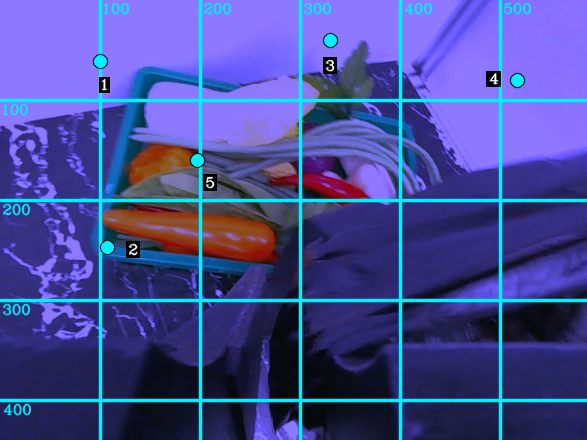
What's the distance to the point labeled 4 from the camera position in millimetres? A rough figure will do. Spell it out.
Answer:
six hundred eight millimetres
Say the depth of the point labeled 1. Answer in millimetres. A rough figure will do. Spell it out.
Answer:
four hundred forty-seven millimetres
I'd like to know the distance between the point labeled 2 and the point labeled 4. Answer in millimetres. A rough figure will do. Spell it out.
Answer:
six hundred twenty-one millimetres
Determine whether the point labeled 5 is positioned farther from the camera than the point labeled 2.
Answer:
yep
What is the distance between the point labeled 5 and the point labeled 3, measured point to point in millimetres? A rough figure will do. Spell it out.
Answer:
two hundred eighty-six millimetres
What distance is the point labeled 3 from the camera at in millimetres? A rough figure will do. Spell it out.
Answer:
five hundred ninety millimetres
